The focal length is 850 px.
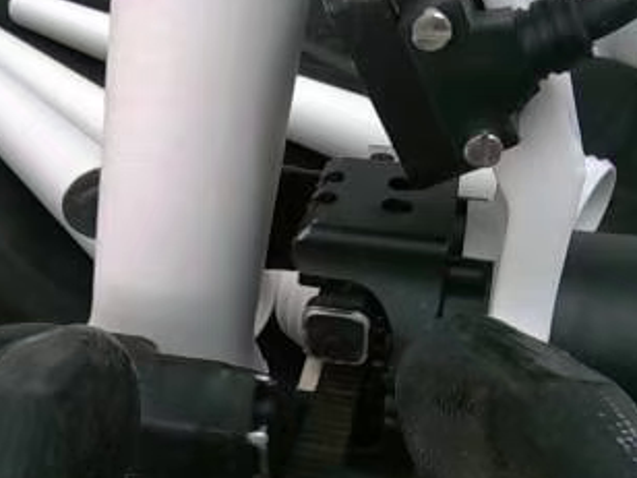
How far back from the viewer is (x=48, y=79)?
1.325ft

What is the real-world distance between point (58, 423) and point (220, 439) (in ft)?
0.267

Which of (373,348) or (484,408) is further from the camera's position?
(373,348)

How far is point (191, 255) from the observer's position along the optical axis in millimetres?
173

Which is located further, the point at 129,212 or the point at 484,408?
the point at 129,212

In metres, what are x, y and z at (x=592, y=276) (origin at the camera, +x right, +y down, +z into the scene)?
(0.050, 0.007, 0.165)

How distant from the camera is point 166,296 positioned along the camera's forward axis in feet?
0.581

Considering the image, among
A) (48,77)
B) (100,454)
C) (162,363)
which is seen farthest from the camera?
(48,77)

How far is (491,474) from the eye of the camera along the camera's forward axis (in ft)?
0.257

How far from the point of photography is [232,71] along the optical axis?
0.160 metres

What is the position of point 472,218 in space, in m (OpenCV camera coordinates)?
(0.029, -0.004, 0.170)

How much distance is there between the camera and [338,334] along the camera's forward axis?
0.172m

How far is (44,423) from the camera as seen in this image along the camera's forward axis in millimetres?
67

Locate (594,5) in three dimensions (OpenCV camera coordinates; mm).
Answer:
(44, -38, 147)

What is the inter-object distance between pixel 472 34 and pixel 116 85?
0.230 feet

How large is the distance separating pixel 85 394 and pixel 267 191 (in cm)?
10.3

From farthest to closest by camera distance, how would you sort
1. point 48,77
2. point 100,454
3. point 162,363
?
point 48,77 → point 162,363 → point 100,454

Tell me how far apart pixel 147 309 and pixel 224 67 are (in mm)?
54

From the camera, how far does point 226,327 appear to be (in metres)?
0.183

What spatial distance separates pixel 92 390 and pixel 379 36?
9.5 cm

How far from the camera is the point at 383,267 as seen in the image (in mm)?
166

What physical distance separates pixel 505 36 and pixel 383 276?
0.049 meters
